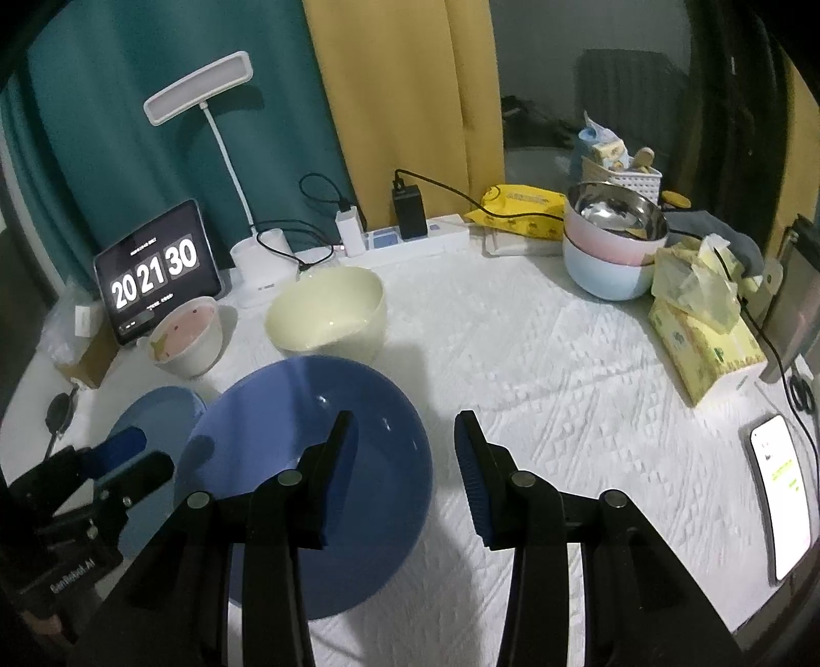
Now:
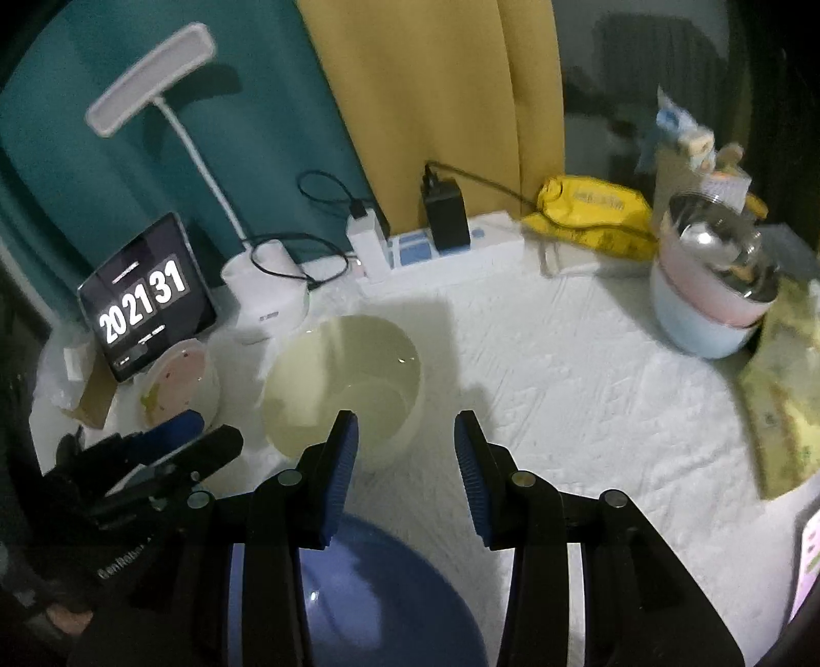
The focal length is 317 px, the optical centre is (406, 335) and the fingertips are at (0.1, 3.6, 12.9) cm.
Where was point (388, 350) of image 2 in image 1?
[363, 289]
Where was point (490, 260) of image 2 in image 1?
[442, 245]
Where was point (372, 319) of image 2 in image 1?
[352, 268]
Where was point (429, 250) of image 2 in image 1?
[396, 239]
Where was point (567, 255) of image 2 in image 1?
[502, 240]
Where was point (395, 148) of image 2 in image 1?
[375, 159]
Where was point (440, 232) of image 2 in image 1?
[405, 224]
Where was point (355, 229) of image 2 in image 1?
[341, 217]
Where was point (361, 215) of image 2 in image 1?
[346, 210]
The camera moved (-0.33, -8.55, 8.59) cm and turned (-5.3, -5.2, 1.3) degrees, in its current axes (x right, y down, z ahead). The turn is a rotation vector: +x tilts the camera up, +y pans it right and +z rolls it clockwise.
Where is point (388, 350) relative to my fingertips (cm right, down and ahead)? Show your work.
Same point in image 1: (363, 289)
Lens distortion: small
With the camera's turn undone = (363, 289) rotated by (5.3, 5.2, -1.3) degrees = (390, 260)
Shift in y = 260 − 350 = -90 px
Pixels from centre = 260 − 335 = -75 px
Depth = (focal length × move down − pixels from centre × move ahead) / shift = (317 × (-8.55) − (-75) × 8.59) / (-90) = (-2710.35 − (-644.25)) / (-90) = -2066.1 / (-90) = 23.0 cm
Right of the camera = (x − centre x) × depth / focal length = (388 − 406) × 23.0 / 317 = -1.3 cm
Down from the camera = (y − centre y) × depth / focal length = (350 − 335) × 23.0 / 317 = 1.1 cm
Offset = (right, down, depth) − fingertips = (-1.3, 1.1, 23.0) − (0.1, 3.6, 12.9) = (-1.4, -2.5, 10.1) cm
Is that point where the fingertips would close? no
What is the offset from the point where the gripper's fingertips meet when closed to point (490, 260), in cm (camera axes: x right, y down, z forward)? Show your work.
Same point in image 1: (442, 245)
Lens distortion: small
With the camera's turn undone = (442, 245) rotated by (5.3, 5.2, -1.3) degrees = (471, 210)
Shift in y = 210 − 260 = -50 px
Pixels from centre = 210 − 335 = -125 px
Depth = (focal length × move down − pixels from centre × move ahead) / shift = (317 × (-8.55) − (-125) × 8.59) / (-50) = (-2710.35 − (-1073.75)) / (-50) = -1636.6 / (-50) = 32.7 cm
Right of the camera ≈ 9.2 cm
Down from the camera ≈ -8.0 cm
Offset = (right, down, depth) − fingertips = (9.2, -8.0, 32.7) − (0.1, 3.6, 12.9) = (9.1, -11.6, 19.8) cm
Is that point where the fingertips would close? no
